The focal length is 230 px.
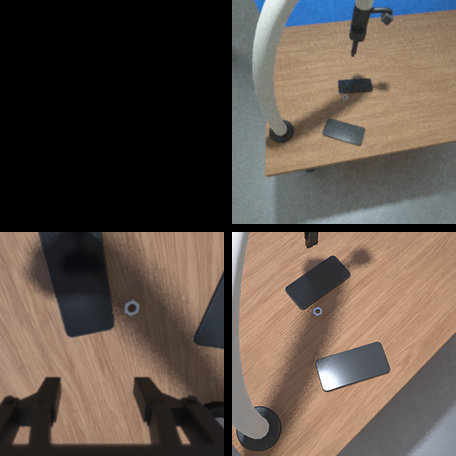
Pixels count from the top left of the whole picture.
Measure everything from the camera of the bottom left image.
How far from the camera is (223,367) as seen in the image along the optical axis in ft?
1.321

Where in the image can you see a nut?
(134,309)

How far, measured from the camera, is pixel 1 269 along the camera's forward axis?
0.287m

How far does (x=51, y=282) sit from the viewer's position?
0.995 ft

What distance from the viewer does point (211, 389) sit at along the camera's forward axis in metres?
0.421

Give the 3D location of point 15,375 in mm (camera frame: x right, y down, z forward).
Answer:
(-161, 53, 356)

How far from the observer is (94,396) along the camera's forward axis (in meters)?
0.395

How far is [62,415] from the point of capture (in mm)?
405

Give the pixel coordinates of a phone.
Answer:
(78, 270)

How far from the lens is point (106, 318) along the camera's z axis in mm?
327

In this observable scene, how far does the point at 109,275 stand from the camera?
0.312 meters
